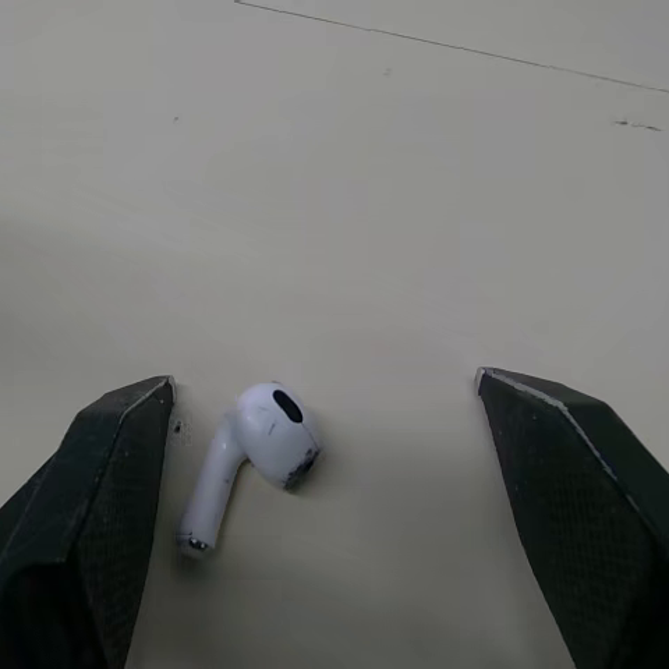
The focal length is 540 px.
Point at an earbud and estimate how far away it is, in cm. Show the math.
Position in the image: (268, 431)
Edges: (180, 548), (300, 402)
Size in the image = √((300 − 180)² + (548 − 402)²) = 189 px
True size ≈ 3.1 cm
Depth = focal length × true size / size in the image = 540 × 3.1 / 189 = 8.9 cm
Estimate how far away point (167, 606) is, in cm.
8.5
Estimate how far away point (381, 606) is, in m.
0.084
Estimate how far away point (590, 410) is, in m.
0.073
